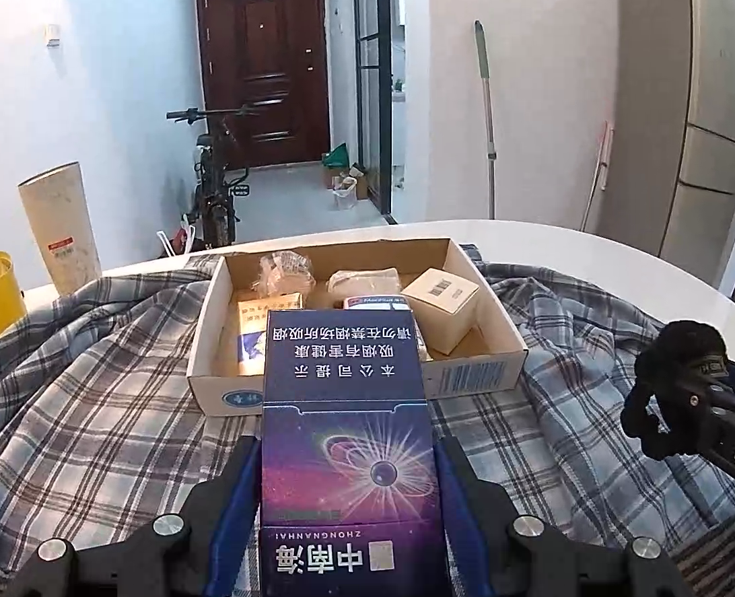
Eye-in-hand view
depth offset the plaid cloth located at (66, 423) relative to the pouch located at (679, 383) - 10.1 cm
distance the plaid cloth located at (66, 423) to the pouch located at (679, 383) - 41.1 cm
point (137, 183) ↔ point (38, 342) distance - 174.8 cm
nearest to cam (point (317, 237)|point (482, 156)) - Point (317, 237)
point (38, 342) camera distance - 28.7 cm
